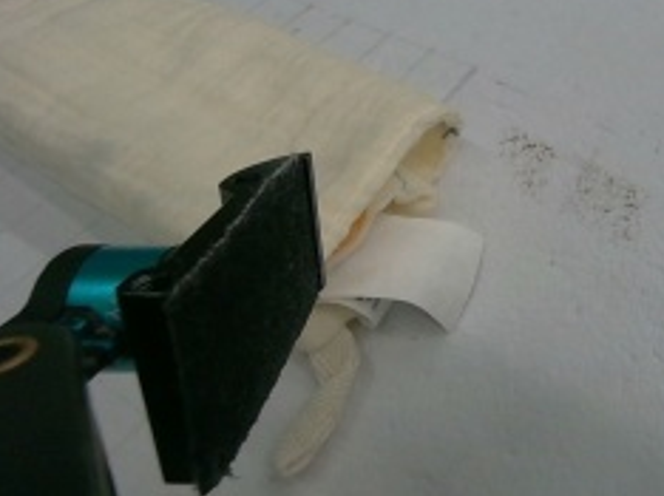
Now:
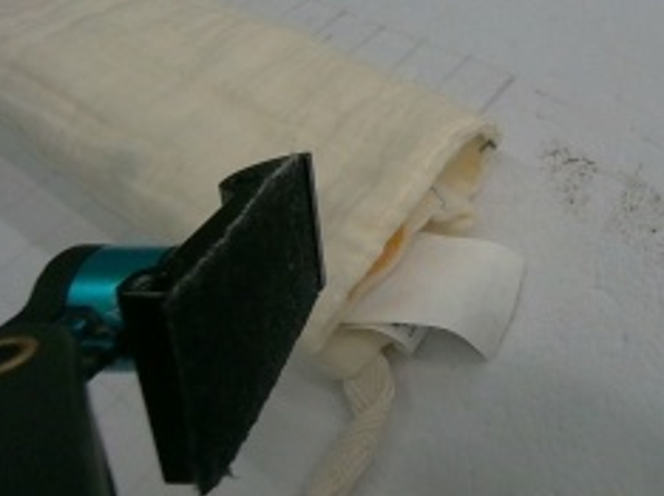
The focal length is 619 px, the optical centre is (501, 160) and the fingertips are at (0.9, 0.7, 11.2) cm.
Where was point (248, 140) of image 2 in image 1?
[224, 133]
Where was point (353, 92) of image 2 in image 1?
[321, 86]
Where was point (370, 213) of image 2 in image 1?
[337, 198]
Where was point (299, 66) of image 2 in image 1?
[271, 61]
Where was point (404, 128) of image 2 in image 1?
[369, 118]
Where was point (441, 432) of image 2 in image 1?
[403, 398]
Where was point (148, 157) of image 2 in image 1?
[126, 146]
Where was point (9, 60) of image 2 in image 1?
out of view
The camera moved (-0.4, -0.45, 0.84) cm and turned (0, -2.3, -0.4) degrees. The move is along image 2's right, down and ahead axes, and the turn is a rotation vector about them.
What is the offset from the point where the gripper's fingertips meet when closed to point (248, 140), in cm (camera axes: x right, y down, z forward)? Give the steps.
Match in image 1: (224, 133)
Lens distortion: small
Corrected for the turn = (224, 133) rotated by (0, 2.3, 0.4) degrees = (254, 132)
Parallax in y = 132 - 140 = -8 px, too small to triangulate
Estimated depth ~ 16.5 cm
Right of the camera = (x - centre x) * depth / focal length = (248 - 501) * 16.5 / 619 = -6.7 cm
Down from the camera = (y - centre y) * depth / focal length = (140 - 160) * 16.5 / 619 = -0.5 cm
Offset = (right, down, depth) - fingertips = (-6.7, -0.5, 16.5) - (0.9, 0.7, 11.2) = (-7.6, -1.2, 5.3) cm
Would closing now pinch that exact spot? no
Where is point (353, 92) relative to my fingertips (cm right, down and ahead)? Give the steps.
Match in image 1: (321, 86)
Lens distortion: small
Corrected for the turn = (321, 86) rotated by (0, 2.3, 0.4) degrees = (348, 86)
Parallax in y = 86 - 92 = -6 px, too small to triangulate
Estimated depth ~ 17.7 cm
Right of the camera = (x - centre x) * depth / focal length = (353 - 501) * 17.7 / 619 = -4.2 cm
Down from the camera = (y - centre y) * depth / focal length = (92 - 160) * 17.7 / 619 = -1.9 cm
Offset = (right, down, depth) - fingertips = (-4.2, -1.9, 17.7) - (0.9, 0.7, 11.2) = (-5.1, -2.6, 6.5) cm
Would closing now pinch that exact spot? no
